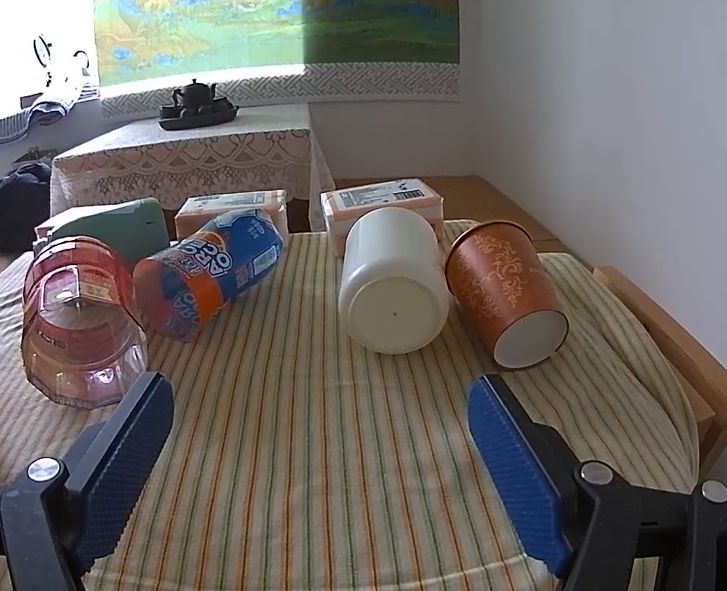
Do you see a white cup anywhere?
Yes.
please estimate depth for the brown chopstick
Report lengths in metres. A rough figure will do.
The camera can't see the brown chopstick from here.
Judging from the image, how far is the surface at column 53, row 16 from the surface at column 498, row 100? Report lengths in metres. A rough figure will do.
It's about 2.2 metres.
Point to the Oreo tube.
column 211, row 273
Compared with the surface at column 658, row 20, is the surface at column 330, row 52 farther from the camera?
Yes.
